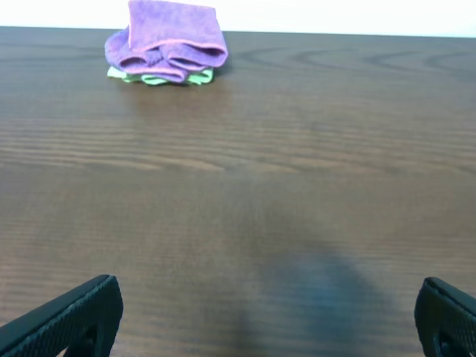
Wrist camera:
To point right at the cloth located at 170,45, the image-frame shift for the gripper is up.
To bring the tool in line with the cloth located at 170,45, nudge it left.
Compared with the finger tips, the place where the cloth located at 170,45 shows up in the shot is higher.
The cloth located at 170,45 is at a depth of 39 cm.
